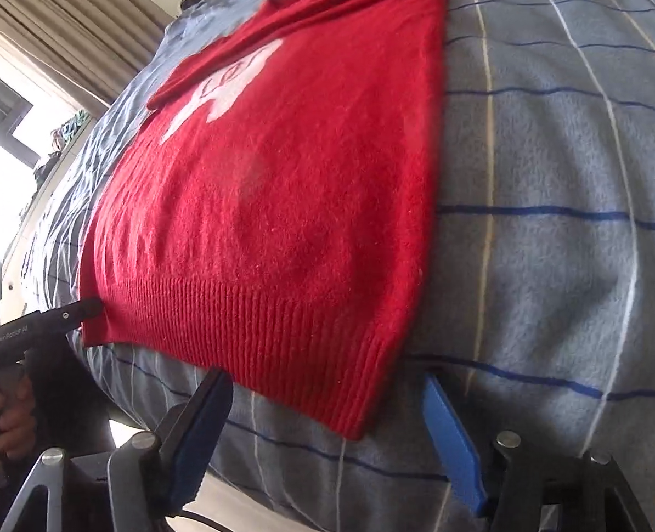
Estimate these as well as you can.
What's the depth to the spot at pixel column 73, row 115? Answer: I'd estimate 1.722m.
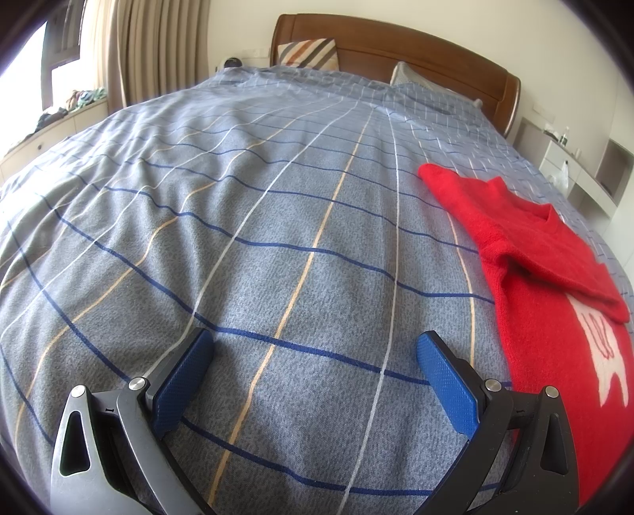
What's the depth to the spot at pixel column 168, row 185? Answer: I'd estimate 0.160m.
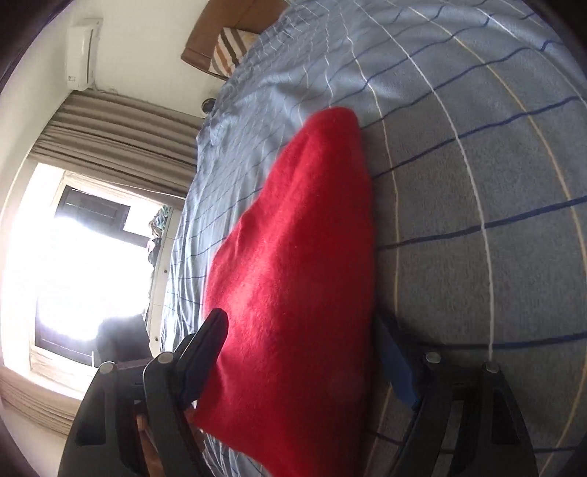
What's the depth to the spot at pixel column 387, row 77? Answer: I'd estimate 0.130m.
